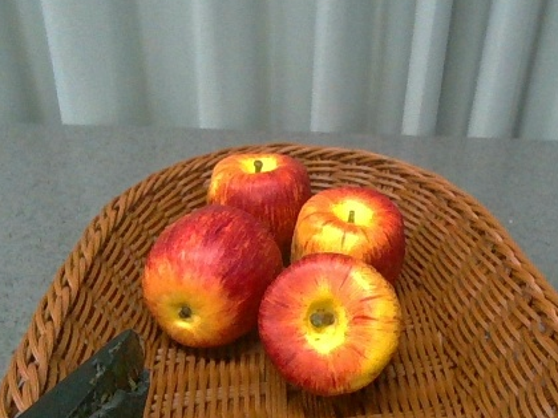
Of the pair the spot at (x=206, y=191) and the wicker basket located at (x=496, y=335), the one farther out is the spot at (x=206, y=191).
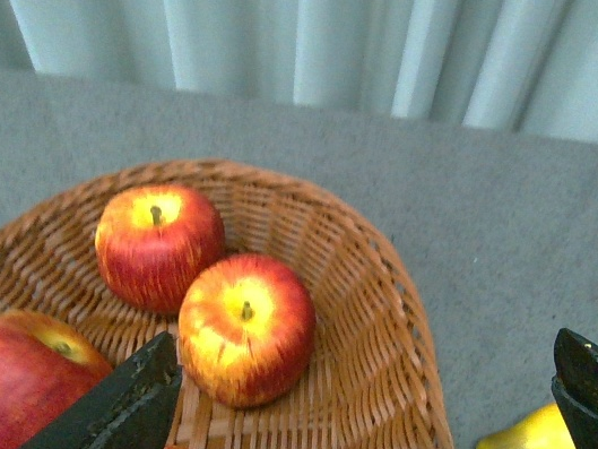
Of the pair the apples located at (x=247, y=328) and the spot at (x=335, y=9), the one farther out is the spot at (x=335, y=9).
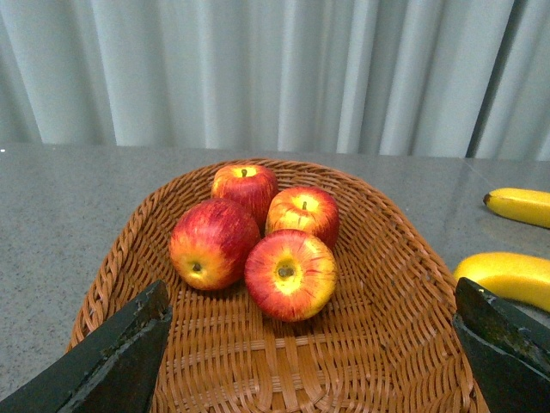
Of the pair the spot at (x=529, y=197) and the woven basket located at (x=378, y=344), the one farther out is the spot at (x=529, y=197).
